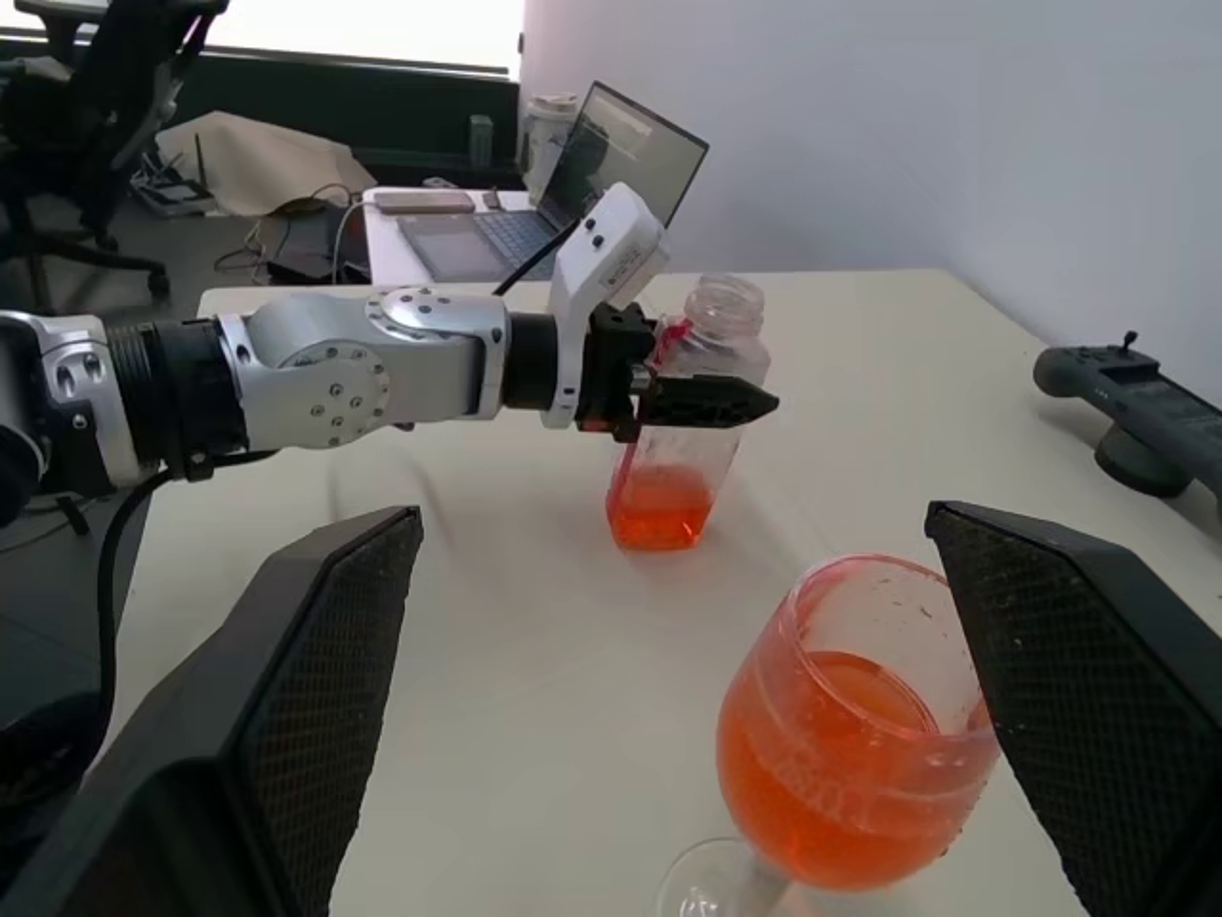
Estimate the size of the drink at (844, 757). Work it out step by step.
Actual span ≈ 6.3 cm
Edges: (783, 865), (892, 674)
Span in pixels = √((892 − 783)² + (865 − 674)²) = 220 px
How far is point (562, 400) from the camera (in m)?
0.37
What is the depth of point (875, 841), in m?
0.19
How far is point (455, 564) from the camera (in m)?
0.41
